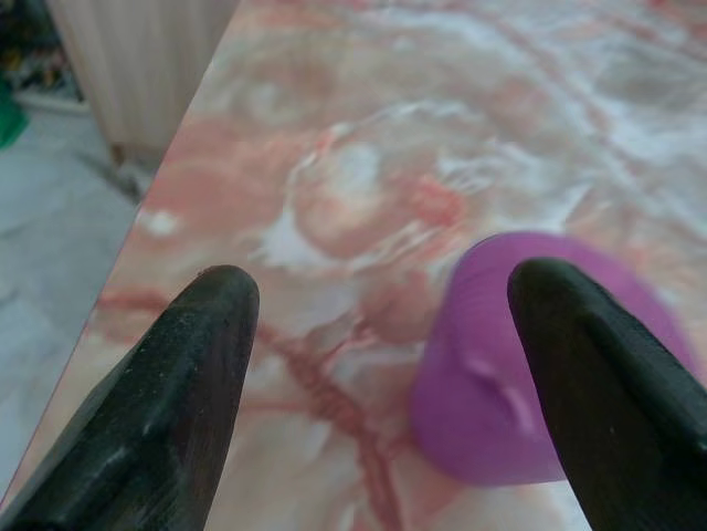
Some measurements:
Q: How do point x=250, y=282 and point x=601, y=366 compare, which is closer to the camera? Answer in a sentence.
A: Measured from the camera, the closer of point x=250, y=282 and point x=601, y=366 is point x=601, y=366.
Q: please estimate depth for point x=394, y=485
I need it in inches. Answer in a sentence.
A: In camera coordinates, point x=394, y=485 has a depth of 6.6 inches.
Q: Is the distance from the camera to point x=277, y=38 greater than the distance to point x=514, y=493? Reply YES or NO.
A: YES
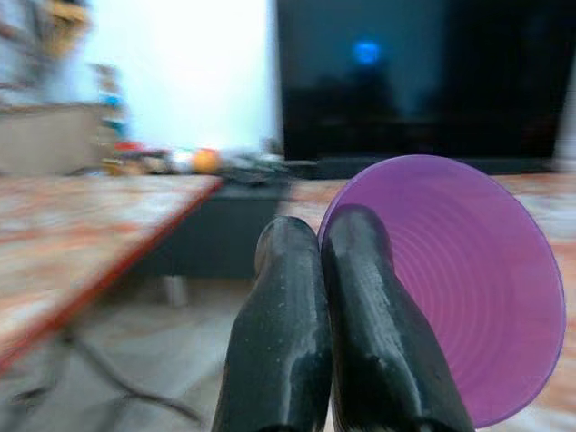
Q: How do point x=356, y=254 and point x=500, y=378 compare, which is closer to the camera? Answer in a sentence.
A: Measured from the camera, the closer of point x=356, y=254 and point x=500, y=378 is point x=356, y=254.
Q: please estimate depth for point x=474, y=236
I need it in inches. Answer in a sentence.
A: In camera coordinates, point x=474, y=236 has a depth of 5.0 inches.
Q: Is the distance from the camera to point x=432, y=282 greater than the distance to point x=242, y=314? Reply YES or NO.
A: YES
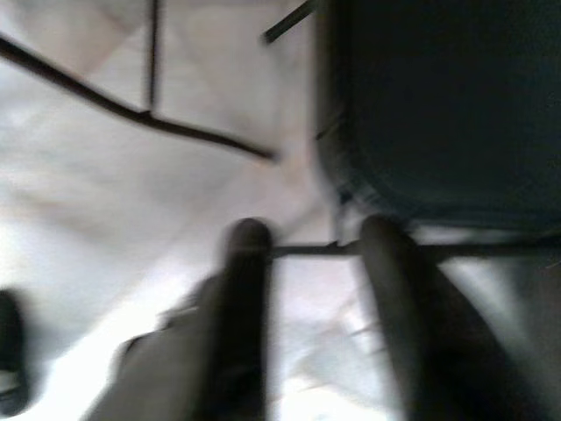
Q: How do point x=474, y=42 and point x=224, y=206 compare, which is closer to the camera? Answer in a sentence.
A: Measured from the camera, the closer of point x=474, y=42 and point x=224, y=206 is point x=474, y=42.
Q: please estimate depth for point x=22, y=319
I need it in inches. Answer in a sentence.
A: In camera coordinates, point x=22, y=319 has a depth of 22.3 inches.
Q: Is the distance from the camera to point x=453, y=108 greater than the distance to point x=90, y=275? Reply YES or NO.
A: NO
